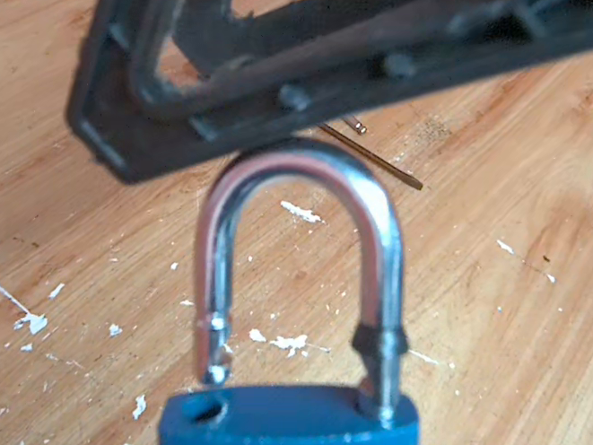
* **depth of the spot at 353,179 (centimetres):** 8
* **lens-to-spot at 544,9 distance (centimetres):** 7
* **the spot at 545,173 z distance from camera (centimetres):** 46
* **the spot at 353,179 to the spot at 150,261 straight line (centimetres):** 31
